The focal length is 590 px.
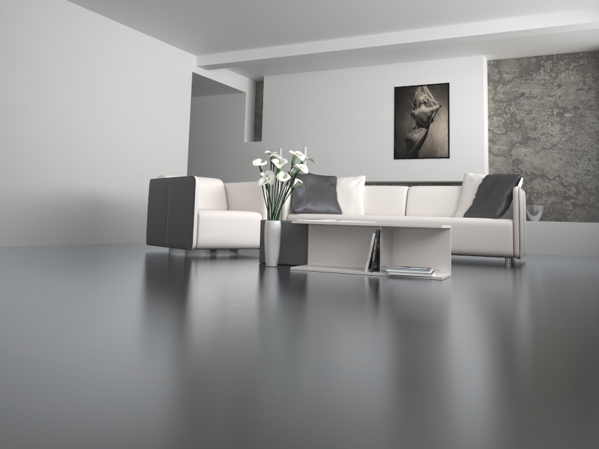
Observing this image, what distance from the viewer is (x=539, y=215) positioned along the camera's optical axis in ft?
23.9

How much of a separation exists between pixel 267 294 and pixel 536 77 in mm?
6180

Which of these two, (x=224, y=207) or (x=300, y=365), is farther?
(x=224, y=207)

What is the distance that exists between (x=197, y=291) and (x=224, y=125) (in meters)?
6.89

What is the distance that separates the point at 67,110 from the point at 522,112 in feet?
18.0

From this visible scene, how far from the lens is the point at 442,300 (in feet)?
8.57

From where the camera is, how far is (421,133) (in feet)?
25.7

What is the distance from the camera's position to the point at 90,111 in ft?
20.4

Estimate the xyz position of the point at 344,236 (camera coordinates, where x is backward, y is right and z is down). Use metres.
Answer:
(-4.07, 0.30, 0.08)

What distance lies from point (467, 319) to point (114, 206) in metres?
5.27

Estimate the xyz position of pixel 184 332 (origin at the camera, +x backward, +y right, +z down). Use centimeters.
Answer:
(-172, -32, 30)

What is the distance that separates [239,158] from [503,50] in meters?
4.11

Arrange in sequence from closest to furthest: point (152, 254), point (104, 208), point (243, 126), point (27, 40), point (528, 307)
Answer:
point (528, 307)
point (152, 254)
point (27, 40)
point (104, 208)
point (243, 126)

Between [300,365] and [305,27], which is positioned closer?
[300,365]

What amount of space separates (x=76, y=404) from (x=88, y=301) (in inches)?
49.2

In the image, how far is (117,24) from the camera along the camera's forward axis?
650cm

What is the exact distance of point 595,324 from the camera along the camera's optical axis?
2097 mm

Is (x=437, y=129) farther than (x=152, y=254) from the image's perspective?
Yes

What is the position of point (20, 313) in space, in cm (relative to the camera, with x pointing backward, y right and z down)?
(-193, -89, 28)

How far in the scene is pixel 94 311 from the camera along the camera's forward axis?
2.02 meters

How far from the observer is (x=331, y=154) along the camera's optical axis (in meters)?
8.42

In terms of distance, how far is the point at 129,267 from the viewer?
3.73 metres

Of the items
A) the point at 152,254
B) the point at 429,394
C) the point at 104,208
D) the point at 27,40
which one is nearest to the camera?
the point at 429,394
